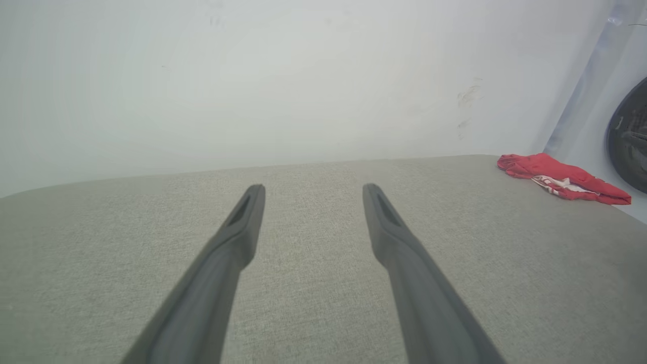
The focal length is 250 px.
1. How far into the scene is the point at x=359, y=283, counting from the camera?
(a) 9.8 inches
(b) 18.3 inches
(a)
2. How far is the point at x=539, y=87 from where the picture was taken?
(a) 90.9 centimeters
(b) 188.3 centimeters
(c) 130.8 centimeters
(a)
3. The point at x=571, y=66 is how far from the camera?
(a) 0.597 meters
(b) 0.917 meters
(b)
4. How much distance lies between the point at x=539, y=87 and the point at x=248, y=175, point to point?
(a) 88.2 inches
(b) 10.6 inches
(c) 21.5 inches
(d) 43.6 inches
(d)
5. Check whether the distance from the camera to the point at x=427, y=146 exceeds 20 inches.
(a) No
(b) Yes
(b)
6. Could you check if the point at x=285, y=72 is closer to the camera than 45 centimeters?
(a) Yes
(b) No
(b)
